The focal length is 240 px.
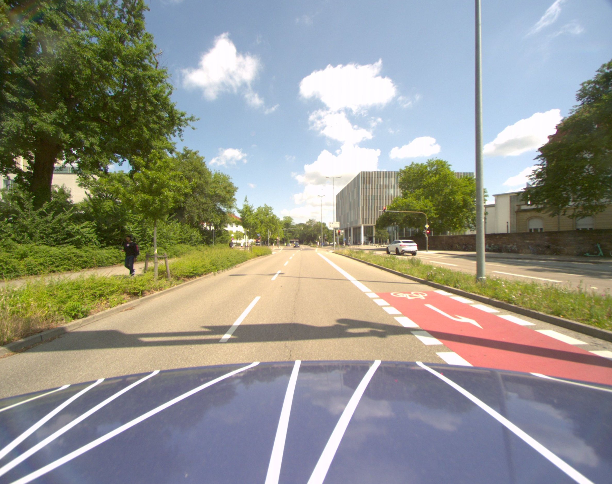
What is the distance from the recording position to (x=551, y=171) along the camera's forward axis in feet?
72.8

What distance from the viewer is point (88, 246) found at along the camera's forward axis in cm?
1207

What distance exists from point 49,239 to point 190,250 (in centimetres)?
1179

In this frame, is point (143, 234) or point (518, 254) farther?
point (518, 254)

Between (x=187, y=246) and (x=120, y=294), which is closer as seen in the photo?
(x=120, y=294)

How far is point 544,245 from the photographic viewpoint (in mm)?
24163

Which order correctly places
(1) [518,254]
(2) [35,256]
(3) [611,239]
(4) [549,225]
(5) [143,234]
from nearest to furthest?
(2) [35,256]
(5) [143,234]
(3) [611,239]
(1) [518,254]
(4) [549,225]

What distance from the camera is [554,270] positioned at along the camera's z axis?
13975 millimetres

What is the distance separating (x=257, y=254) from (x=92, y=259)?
12.1 metres

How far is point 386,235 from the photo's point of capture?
7323 centimetres

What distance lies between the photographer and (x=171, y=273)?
899 cm

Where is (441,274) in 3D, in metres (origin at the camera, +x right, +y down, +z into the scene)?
(4.88, 1.17, 8.70)

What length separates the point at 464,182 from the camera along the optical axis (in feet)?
134

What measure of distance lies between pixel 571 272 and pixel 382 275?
11.0 meters

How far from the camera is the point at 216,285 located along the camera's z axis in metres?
9.35

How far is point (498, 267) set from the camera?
15.5 m

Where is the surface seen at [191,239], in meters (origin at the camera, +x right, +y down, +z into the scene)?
(-11.69, -0.29, 23.58)

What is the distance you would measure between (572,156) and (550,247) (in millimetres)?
9369

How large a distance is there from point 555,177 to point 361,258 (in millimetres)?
18037

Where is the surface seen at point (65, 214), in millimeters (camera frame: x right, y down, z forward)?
(-12158, -1386, 11451)

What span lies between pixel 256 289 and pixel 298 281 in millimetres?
2173

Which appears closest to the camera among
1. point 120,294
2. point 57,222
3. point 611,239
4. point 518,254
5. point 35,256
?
point 120,294

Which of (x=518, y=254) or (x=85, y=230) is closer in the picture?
(x=85, y=230)
